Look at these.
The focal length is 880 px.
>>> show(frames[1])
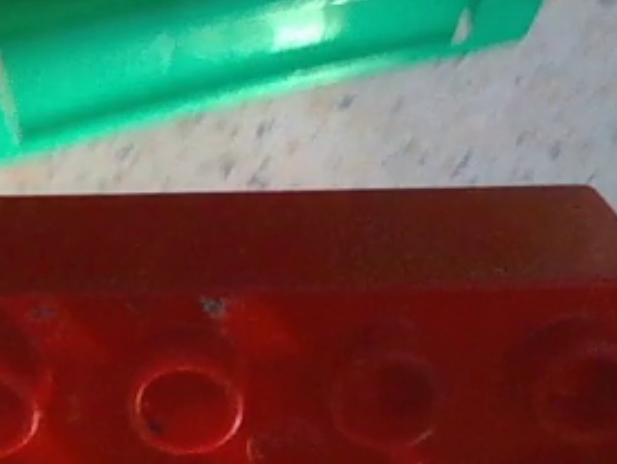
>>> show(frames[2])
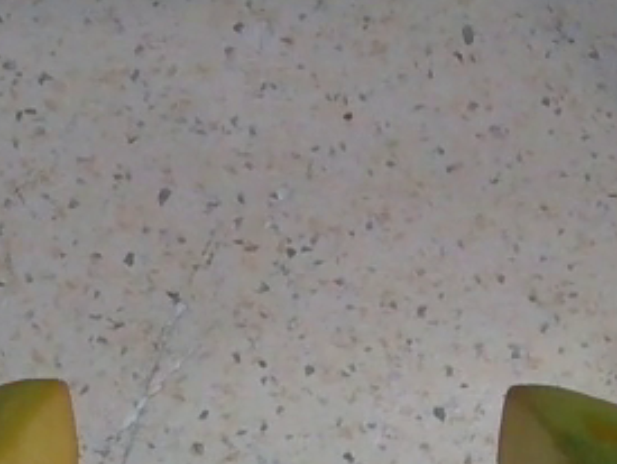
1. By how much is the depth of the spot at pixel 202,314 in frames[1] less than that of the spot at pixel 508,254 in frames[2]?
0.178 meters
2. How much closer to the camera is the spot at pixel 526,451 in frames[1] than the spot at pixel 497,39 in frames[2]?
0.165 meters
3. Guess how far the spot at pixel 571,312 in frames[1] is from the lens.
0.073 meters
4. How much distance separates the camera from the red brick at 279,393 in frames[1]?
0.075 meters
